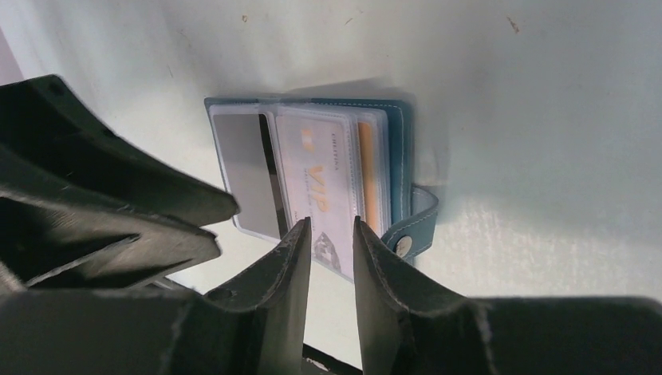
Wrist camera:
> Which is closer to the camera if you compare pixel (526,52) and pixel (139,107)?
pixel (526,52)
> Which is closer to the camera if you compare pixel (309,205) and pixel (175,116)?
pixel (309,205)
> Which is closer to the camera if you compare pixel (153,298) and pixel (490,292)?
pixel (153,298)
> How distant is pixel (175,116) from pixel (526,52)? (in millimetres) No need to be exact.
264 mm
> What's the distance to pixel (213,354) from the camera position? (in millimetres) No need to be exact.
39 mm
> How distant is pixel (490,292) from pixel (139,107)? (in millimetres) No need to be exact.
333 mm
